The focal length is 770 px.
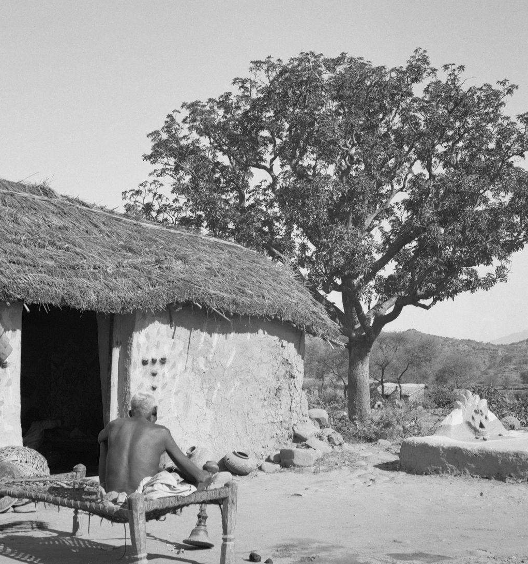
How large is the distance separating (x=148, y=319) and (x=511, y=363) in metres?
32.0

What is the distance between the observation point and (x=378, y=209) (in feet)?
54.1

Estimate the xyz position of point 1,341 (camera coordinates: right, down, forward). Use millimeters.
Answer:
(-2477, 567, 7269)

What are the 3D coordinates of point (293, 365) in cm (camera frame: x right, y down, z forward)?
(41, 117, 1067)

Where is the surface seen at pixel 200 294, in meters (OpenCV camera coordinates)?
(-0.74, 0.15, 9.05)

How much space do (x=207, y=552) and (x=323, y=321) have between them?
5918 millimetres

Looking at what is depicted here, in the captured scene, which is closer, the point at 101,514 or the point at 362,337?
the point at 101,514

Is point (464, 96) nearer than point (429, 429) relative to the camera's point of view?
No

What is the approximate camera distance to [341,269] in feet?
50.9

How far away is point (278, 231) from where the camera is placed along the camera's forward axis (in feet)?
53.7

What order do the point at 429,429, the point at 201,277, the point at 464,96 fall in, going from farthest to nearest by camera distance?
1. the point at 464,96
2. the point at 429,429
3. the point at 201,277

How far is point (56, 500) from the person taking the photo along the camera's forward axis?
16.1 ft

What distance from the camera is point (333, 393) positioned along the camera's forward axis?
28.3 m

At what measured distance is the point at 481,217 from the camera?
50.2 ft

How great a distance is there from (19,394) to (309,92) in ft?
35.2

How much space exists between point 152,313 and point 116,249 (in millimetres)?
1137

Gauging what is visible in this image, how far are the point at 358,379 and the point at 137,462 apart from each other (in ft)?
38.9

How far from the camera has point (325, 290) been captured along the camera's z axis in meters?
16.1

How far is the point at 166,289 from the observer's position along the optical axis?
8801mm

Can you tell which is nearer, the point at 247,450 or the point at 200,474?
the point at 200,474

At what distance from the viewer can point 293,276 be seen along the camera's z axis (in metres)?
12.4

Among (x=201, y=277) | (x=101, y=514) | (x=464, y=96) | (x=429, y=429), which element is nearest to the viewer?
(x=101, y=514)

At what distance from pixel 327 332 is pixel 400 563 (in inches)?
240
